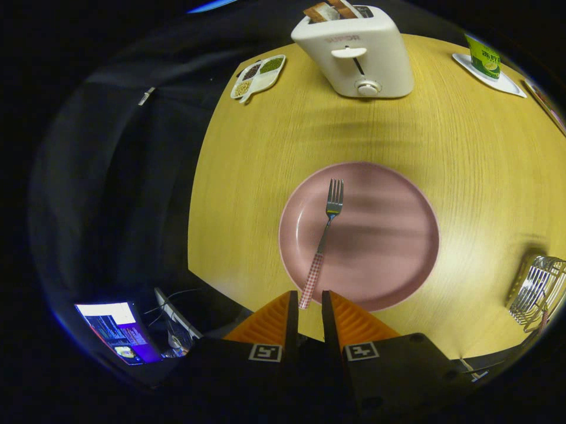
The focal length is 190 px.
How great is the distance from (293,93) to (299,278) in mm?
399

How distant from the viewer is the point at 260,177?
0.35 meters

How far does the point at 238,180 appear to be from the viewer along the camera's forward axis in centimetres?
39.3

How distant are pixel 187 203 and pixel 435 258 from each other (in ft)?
3.15

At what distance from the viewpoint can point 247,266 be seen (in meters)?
0.36

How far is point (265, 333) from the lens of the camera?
81mm

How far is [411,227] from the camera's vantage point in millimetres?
191

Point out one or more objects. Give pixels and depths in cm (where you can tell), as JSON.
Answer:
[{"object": "plate", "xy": [388, 247], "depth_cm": 20.8}, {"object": "small tray", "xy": [503, 82]}, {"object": "toaster", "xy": [357, 56]}, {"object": "screen", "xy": [117, 330]}, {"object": "wire cutlery holder", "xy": [541, 288]}, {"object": "divided dish", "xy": [258, 76]}]

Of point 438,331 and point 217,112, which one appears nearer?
point 438,331

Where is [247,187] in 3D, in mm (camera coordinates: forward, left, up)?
(373, 70, 55)

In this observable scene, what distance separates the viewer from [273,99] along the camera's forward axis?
1.198 ft

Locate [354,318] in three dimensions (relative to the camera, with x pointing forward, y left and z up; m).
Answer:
(0.091, -0.040, -0.071)

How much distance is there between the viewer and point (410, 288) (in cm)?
17.1

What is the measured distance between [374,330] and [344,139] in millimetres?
276

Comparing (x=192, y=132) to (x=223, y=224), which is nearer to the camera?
(x=223, y=224)

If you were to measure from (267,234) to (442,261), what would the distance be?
27.5cm

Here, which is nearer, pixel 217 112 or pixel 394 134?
pixel 394 134

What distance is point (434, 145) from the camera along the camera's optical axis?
0.589 feet
